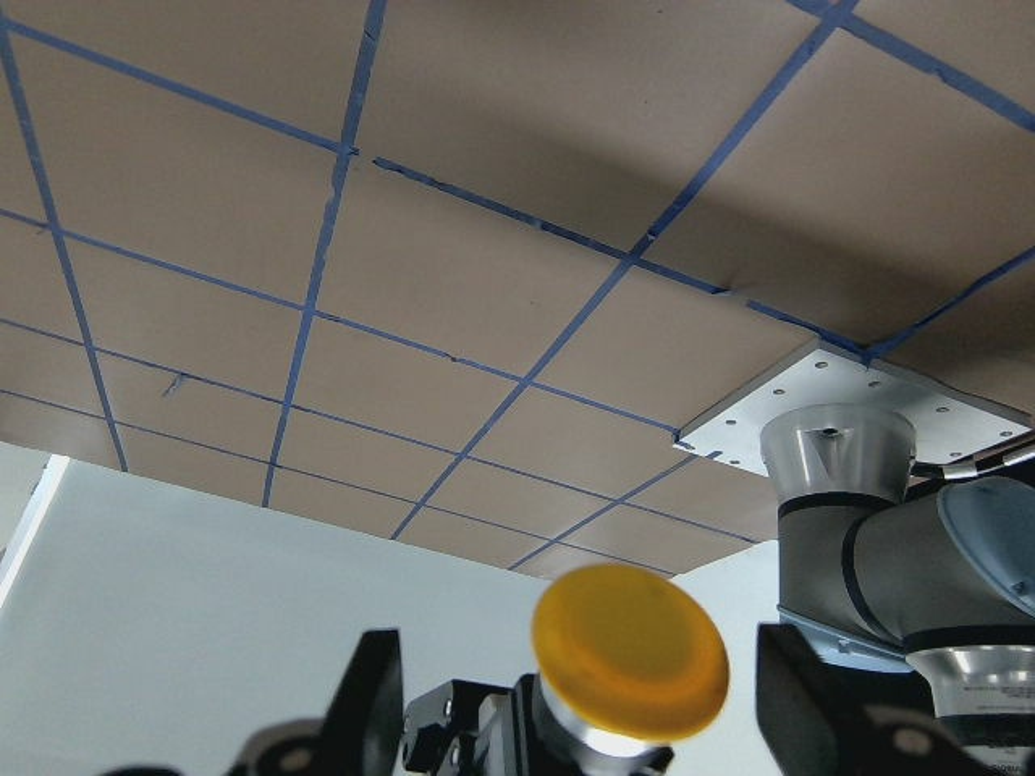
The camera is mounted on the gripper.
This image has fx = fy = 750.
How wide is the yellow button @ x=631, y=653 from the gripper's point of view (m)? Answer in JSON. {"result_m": 0.058}
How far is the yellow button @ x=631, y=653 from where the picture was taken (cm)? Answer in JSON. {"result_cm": 21.8}
